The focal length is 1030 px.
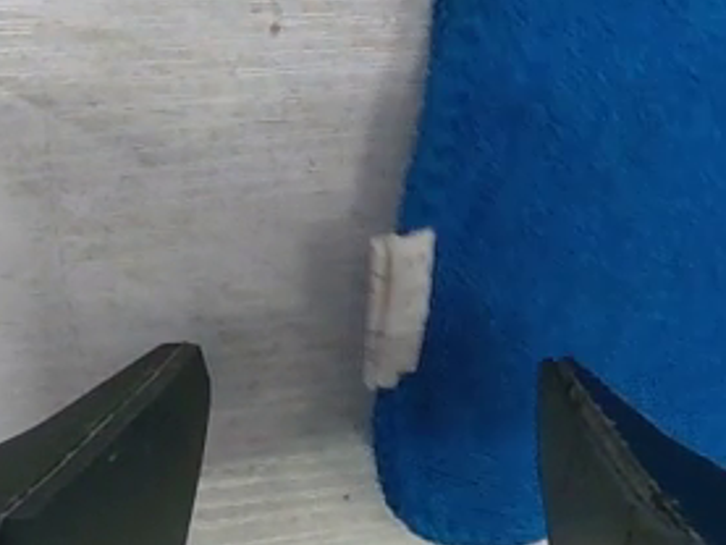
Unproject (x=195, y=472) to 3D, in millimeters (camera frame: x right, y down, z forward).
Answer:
(-23, 28, 145)

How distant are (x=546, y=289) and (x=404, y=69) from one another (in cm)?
4.2

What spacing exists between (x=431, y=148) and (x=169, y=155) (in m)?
0.037

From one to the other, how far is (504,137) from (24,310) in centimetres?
7.2

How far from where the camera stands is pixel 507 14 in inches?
5.56

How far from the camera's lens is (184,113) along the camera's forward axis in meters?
0.138

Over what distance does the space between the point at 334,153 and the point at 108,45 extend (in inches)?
1.33

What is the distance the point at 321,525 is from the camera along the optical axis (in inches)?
6.79

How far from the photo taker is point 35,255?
14.1 centimetres

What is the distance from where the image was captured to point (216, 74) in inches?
5.39

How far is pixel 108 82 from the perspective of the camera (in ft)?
0.440

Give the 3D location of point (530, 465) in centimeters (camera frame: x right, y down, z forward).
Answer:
(2.9, 3.3, 17.5)

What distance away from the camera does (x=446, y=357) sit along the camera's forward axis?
16.2 centimetres

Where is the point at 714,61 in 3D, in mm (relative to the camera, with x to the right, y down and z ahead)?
(53, -32, 152)

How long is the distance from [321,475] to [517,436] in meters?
0.033

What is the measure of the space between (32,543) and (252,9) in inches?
3.01

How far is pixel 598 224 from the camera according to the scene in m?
0.158

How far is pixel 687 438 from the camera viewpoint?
0.182 m
